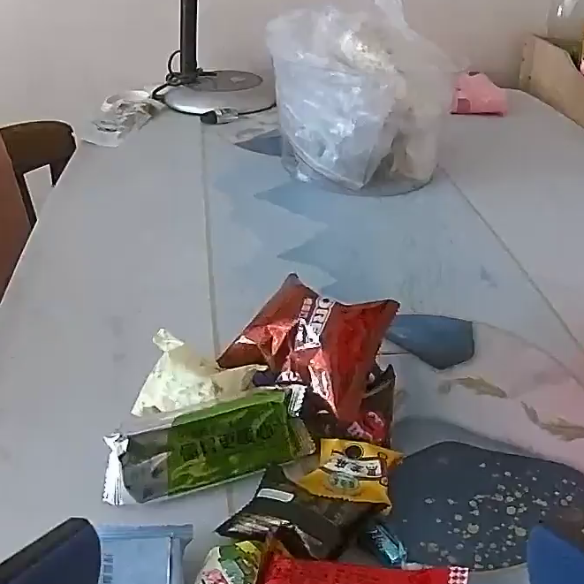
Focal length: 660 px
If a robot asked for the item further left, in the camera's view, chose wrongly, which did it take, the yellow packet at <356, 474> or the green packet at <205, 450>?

The yellow packet

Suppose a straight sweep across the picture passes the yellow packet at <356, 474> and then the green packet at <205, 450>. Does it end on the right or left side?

Left

